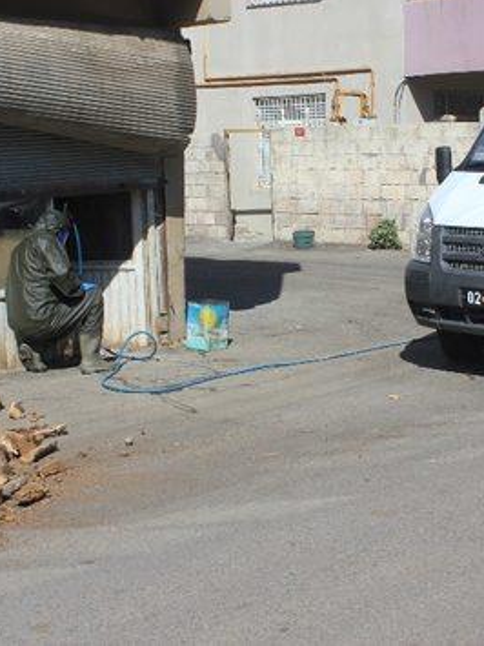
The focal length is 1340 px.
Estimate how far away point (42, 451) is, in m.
7.69
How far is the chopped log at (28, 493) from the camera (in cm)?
691.4
